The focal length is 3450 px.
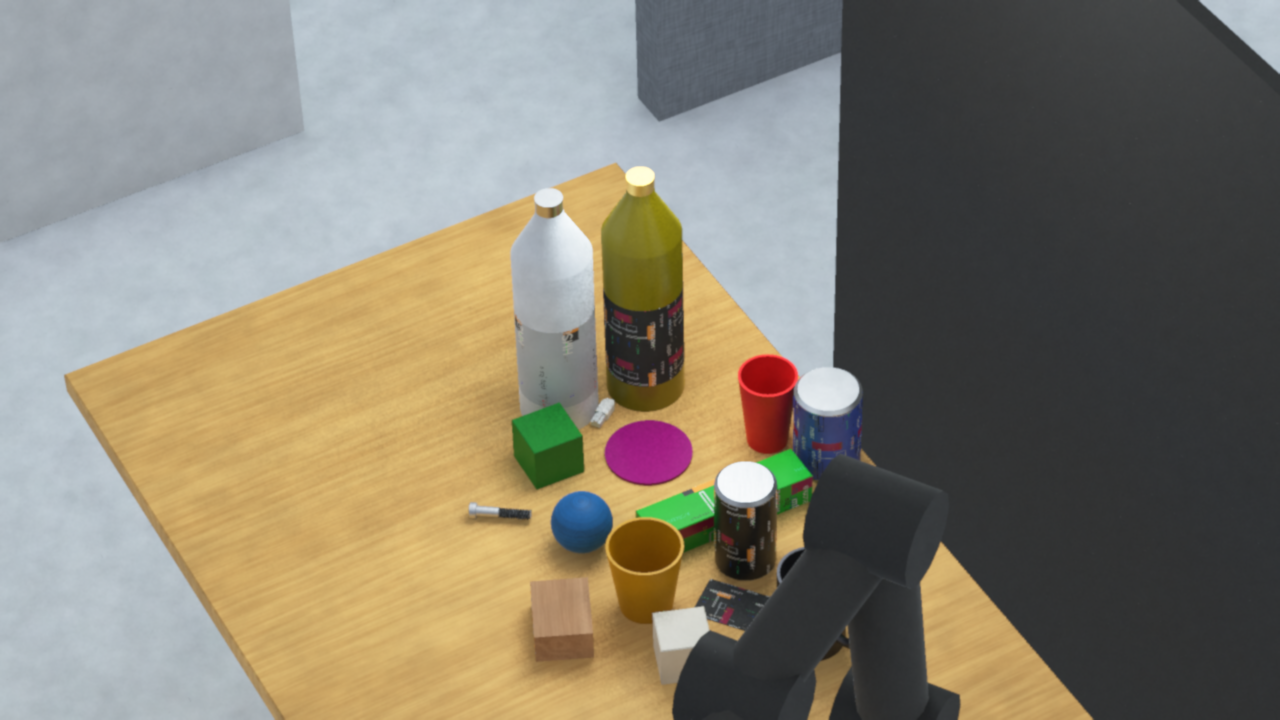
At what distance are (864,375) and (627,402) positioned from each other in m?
0.768

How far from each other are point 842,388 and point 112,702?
1477 mm

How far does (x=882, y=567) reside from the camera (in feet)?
9.975

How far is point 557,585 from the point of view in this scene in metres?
3.613

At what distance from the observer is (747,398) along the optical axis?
147.16 inches

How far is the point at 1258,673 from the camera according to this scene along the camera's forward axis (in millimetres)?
3868

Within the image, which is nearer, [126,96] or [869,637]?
[869,637]

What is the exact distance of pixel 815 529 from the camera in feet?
10.024

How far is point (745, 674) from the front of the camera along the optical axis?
3.101 metres

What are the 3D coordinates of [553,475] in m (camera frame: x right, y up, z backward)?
(-0.094, -0.126, -3.761)

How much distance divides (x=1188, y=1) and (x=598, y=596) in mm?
872

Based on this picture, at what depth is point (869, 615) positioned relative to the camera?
314.1 cm

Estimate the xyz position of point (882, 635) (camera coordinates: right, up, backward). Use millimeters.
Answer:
(222, -253, -3166)

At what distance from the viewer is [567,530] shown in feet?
11.991

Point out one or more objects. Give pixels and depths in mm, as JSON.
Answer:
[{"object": "coaster", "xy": [648, 452], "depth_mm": 3797}, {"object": "cup", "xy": [644, 566], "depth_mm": 3645}]

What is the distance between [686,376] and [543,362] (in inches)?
8.19

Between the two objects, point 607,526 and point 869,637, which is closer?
point 869,637
